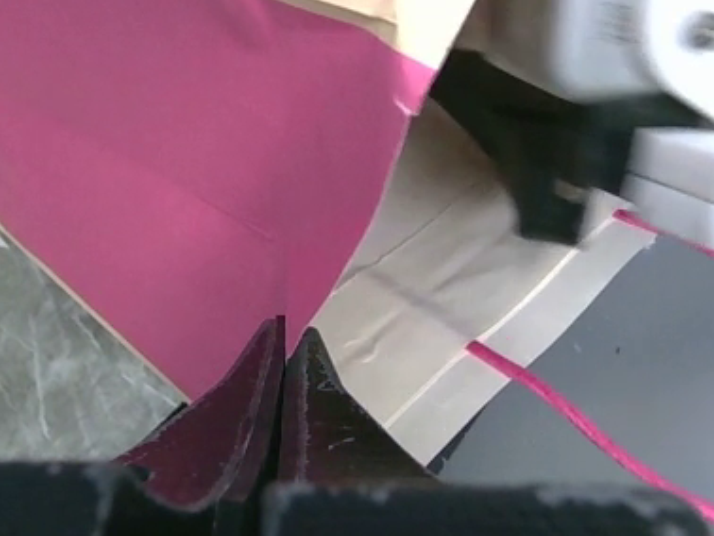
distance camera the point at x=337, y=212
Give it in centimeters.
About 11.2 centimeters.
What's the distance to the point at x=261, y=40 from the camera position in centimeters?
About 10.3 centimeters.
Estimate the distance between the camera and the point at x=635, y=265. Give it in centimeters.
About 52.5 centimeters.
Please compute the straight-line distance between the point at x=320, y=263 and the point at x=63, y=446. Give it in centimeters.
About 23.8 centimeters.
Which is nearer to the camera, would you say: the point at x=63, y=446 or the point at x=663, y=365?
The point at x=63, y=446.
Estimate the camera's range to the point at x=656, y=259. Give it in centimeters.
About 53.9 centimeters.
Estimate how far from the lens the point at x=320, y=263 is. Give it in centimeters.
About 12.0 centimeters.
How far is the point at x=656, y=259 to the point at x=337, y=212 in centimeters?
About 47.9 centimeters.
